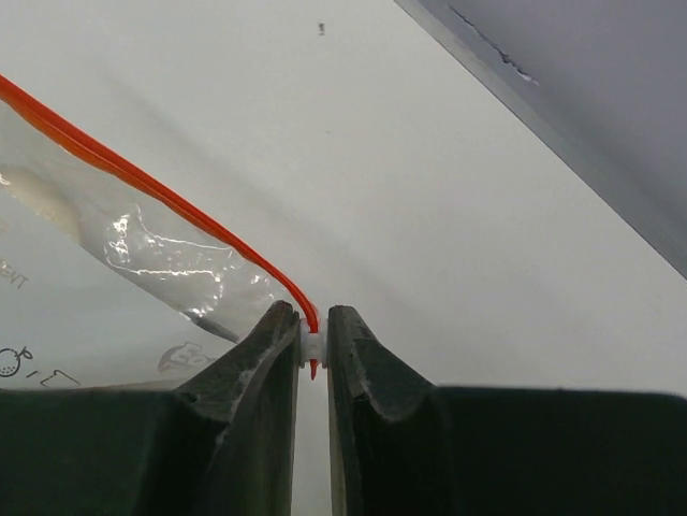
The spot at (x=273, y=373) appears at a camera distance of 89 mm.
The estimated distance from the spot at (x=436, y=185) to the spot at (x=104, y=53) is 277 mm.
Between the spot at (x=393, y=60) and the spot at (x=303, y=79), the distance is 81 mm.
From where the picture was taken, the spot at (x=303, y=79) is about 373 mm away.
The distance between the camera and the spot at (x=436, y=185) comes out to 378 mm.
